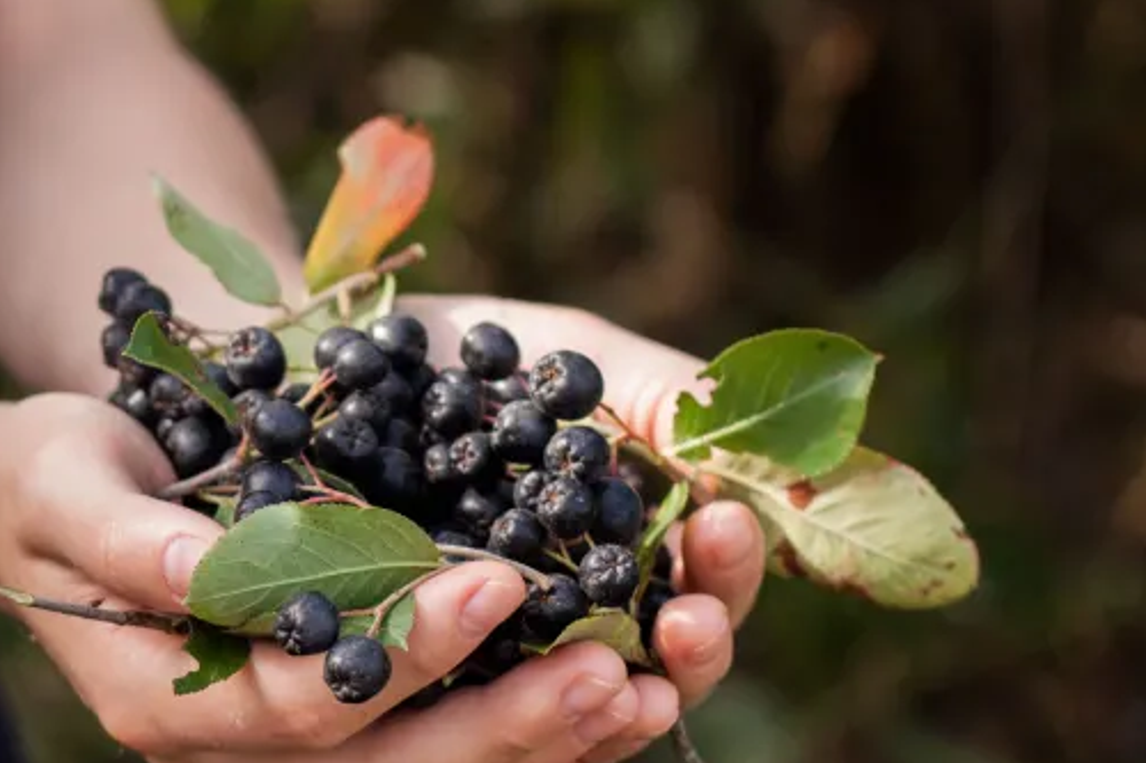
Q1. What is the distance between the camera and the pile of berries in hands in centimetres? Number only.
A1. 65.5

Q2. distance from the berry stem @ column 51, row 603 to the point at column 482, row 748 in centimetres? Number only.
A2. 9.0

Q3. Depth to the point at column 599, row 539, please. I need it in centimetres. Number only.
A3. 63.0

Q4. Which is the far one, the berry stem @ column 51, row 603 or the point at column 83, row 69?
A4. point at column 83, row 69

